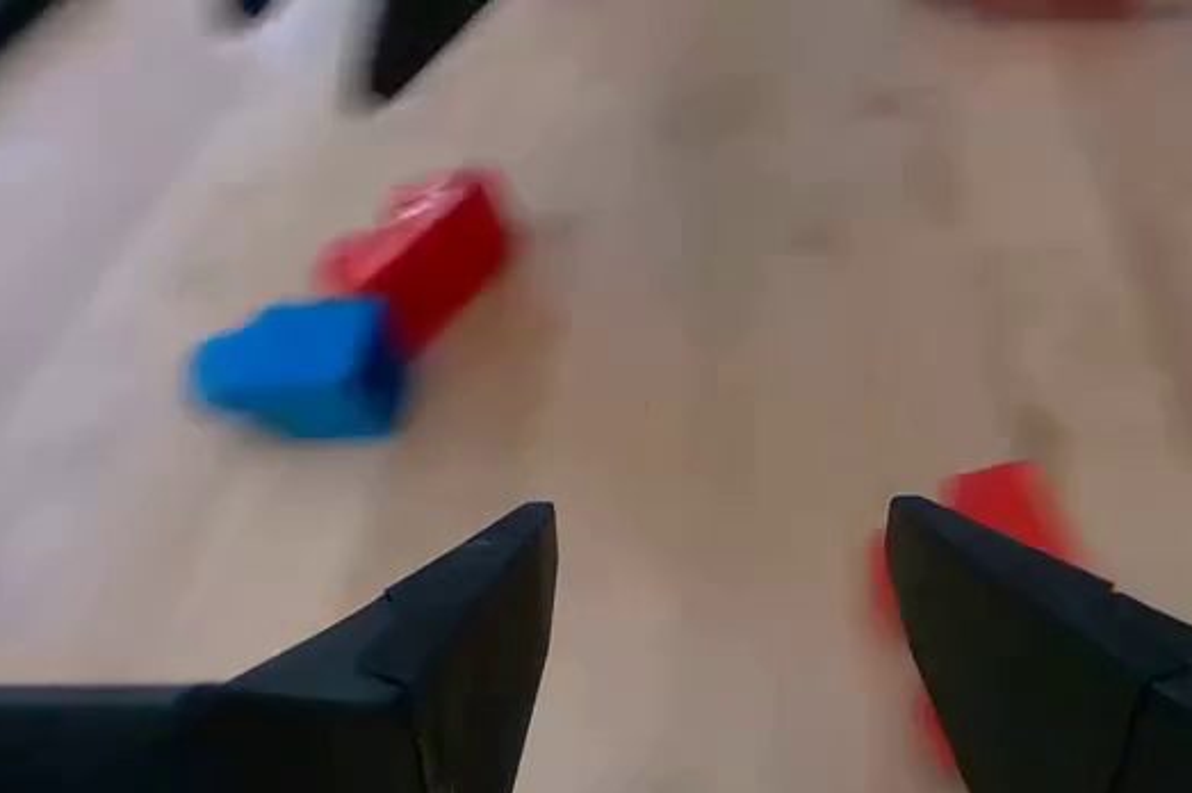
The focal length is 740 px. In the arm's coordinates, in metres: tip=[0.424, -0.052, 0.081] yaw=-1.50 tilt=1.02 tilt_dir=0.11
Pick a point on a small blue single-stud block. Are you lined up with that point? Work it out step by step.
Small blue single-stud block: at (304, 372)
Where the gripper would land, going straight down: (718, 719)
Offset right in the picture ≈ -0.113 m
Offset up in the picture ≈ 0.087 m
Picture right, in the arm's axes = (cos(yaw), sin(yaw)) = (cos(-1.50), sin(-1.50)) = (0.071, -0.997)
Picture up, in the arm's axes = (-sin(yaw), cos(yaw)) = (0.997, 0.071)
Move = offset right · picture right + offset up · picture up = -0.113 · (0.071, -0.997) + 0.087 · (0.997, 0.071) = (0.079, 0.119) m
New position = tip + move = (0.424, -0.052) + (0.079, 0.119) = (0.503, 0.067) m
Distance to move = √(0.079² + 0.119²) = 0.143 m
Lined up (within 0.02 m)? 0.143 ≥ 0.02, so no
